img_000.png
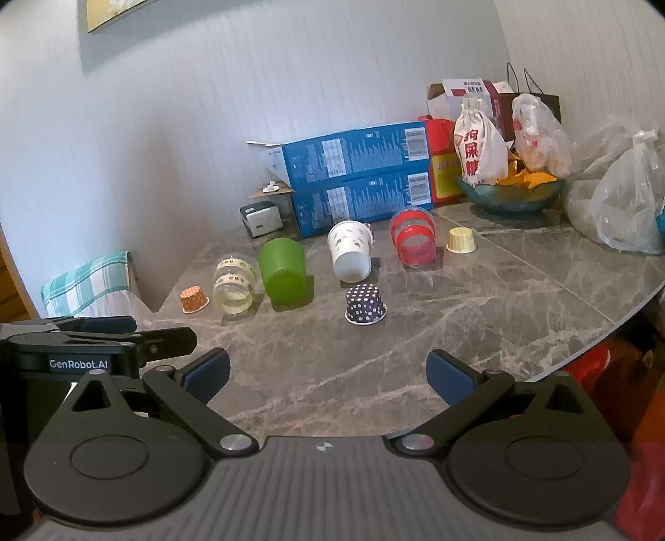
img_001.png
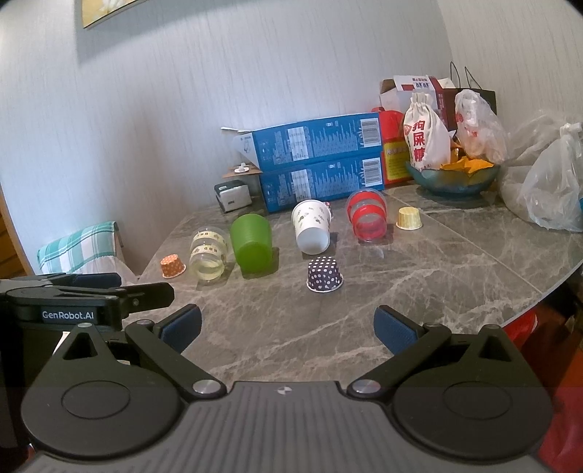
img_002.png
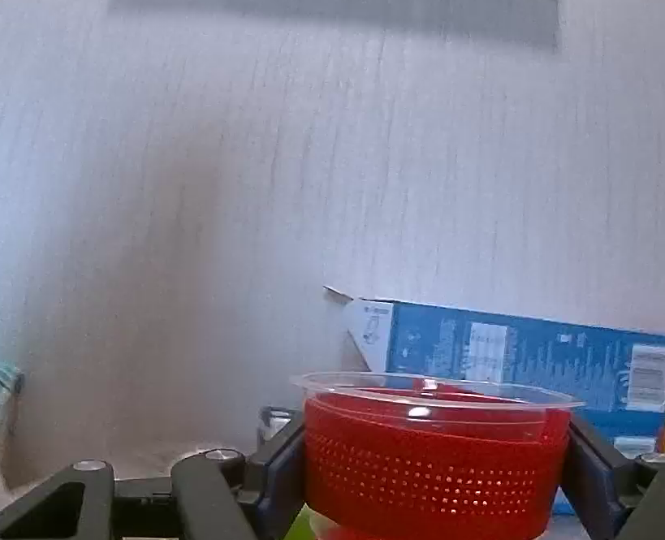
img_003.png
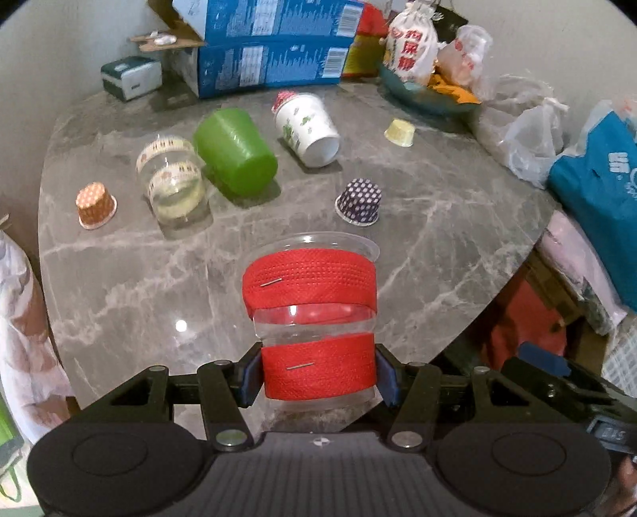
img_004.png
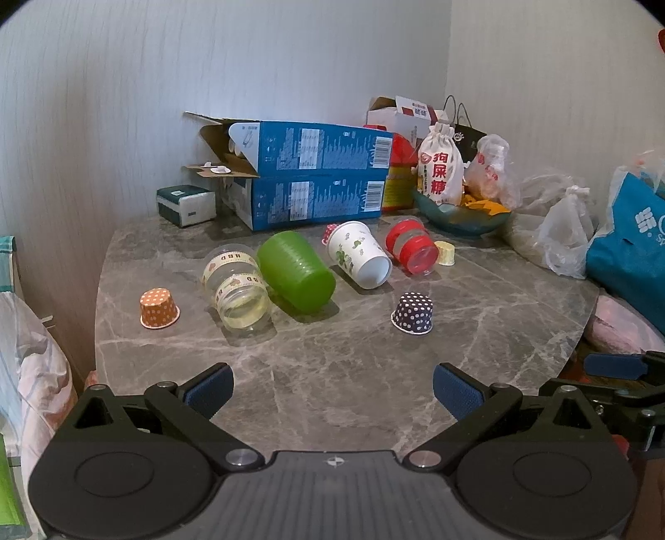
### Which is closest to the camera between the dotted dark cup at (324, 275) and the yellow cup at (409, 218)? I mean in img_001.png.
the dotted dark cup

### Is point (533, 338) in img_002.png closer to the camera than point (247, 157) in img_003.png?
no

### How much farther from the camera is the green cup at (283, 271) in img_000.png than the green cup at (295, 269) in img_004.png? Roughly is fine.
7 centimetres

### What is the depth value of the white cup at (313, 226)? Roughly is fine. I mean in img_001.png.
40 centimetres

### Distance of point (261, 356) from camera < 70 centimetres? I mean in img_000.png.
yes

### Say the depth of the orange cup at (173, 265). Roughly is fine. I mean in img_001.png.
45 centimetres

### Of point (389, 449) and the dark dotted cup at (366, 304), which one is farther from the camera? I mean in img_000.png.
the dark dotted cup at (366, 304)

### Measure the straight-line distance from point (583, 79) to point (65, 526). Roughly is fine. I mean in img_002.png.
98 centimetres

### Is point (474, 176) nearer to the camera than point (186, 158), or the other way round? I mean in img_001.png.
point (474, 176)

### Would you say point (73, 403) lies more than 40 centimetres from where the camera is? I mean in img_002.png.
yes

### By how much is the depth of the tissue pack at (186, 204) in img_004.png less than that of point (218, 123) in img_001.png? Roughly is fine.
24 centimetres

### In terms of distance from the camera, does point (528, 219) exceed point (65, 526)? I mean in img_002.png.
yes

